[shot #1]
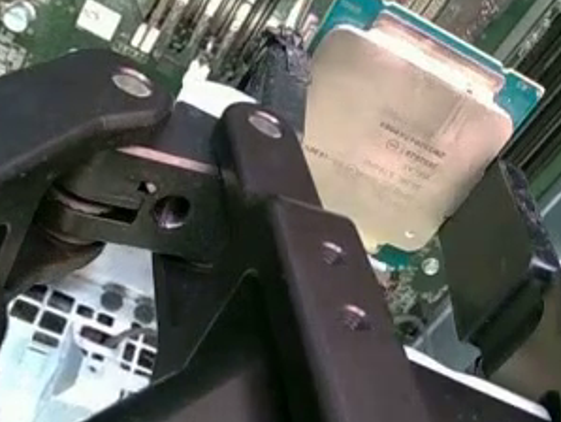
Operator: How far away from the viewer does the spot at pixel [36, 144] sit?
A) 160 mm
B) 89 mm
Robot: B) 89 mm
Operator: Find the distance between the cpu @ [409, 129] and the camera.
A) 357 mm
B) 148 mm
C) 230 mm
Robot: B) 148 mm
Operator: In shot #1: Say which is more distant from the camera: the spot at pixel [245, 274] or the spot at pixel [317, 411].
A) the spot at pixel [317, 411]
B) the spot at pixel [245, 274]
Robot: B) the spot at pixel [245, 274]
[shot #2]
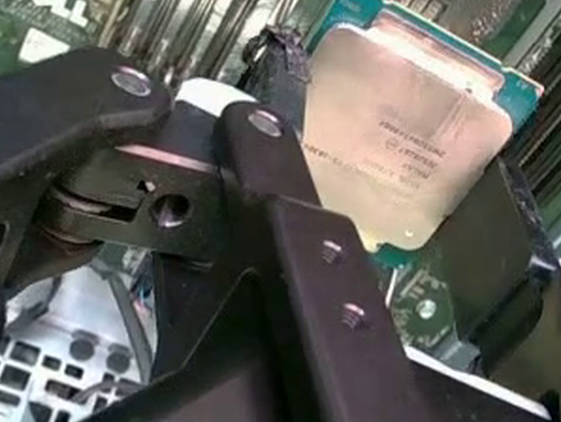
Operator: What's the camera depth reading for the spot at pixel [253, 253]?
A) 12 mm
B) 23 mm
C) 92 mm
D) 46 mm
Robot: C) 92 mm
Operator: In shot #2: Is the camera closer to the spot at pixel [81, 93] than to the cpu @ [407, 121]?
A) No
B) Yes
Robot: B) Yes
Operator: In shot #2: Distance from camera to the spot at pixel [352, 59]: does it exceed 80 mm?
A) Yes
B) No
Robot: A) Yes
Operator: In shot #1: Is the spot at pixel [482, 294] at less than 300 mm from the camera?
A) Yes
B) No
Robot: A) Yes
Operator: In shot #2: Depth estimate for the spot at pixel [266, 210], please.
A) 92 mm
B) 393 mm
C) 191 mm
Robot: A) 92 mm
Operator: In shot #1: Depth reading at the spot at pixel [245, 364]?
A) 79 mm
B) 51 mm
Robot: A) 79 mm
